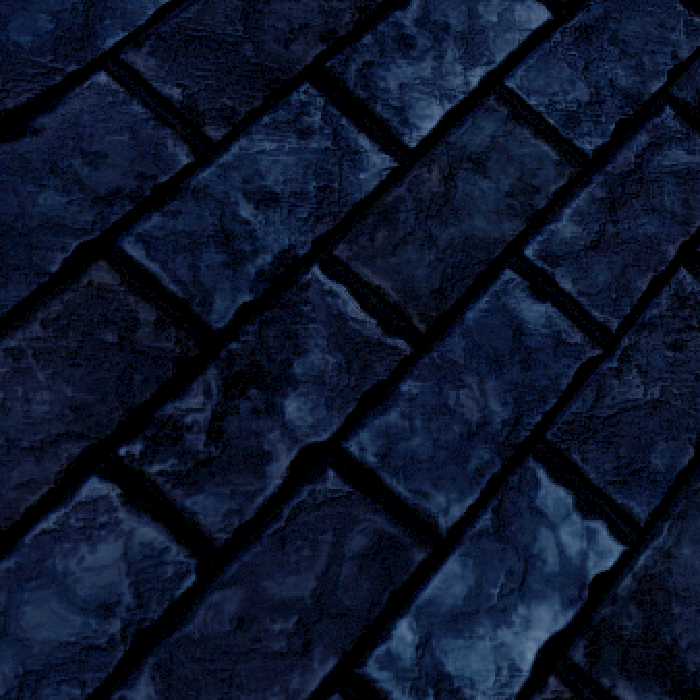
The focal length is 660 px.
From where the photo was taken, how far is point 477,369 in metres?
0.86

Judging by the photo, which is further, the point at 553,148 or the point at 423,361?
the point at 553,148

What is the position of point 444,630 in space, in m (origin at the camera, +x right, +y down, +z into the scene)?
(0.11, 0.34, 0.75)

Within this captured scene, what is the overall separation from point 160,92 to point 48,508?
0.55m

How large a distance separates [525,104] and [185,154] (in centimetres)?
49

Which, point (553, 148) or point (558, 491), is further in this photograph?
point (553, 148)

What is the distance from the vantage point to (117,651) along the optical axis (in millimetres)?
713

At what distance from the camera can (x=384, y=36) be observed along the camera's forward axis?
100cm

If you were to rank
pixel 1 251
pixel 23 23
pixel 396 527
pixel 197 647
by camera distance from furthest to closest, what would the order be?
pixel 23 23 > pixel 1 251 > pixel 396 527 > pixel 197 647

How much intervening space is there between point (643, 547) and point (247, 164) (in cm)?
72

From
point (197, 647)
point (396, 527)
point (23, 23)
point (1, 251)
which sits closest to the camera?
point (197, 647)

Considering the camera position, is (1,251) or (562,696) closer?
(562,696)

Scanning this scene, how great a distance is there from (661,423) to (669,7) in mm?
687

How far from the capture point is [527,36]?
103 cm

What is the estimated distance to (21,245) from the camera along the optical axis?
0.85 meters

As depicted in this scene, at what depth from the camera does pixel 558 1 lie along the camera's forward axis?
1.06 meters

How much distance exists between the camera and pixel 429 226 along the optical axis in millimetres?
917

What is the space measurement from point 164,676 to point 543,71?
38.0 inches

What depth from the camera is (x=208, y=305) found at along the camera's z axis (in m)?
0.85

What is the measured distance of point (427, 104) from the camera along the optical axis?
3.21 feet

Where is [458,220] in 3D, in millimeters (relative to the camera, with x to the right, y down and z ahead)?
(153, -173, 925)

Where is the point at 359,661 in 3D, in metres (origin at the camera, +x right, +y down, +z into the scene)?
(0.01, 0.36, 0.73)

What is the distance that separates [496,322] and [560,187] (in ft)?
0.77
